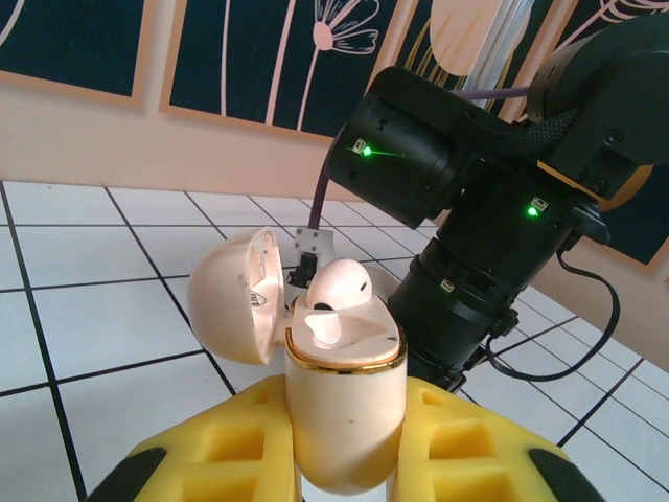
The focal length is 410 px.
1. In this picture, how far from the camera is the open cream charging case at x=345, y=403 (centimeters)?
About 6.4 cm
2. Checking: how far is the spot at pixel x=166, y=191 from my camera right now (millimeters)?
About 544 mm
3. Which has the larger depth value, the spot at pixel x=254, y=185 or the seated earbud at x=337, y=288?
The spot at pixel x=254, y=185
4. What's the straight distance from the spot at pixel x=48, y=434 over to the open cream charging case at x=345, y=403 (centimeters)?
About 23.3 cm
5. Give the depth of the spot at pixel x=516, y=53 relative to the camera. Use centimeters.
About 77.8 cm
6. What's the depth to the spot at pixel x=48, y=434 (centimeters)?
About 22.1 cm
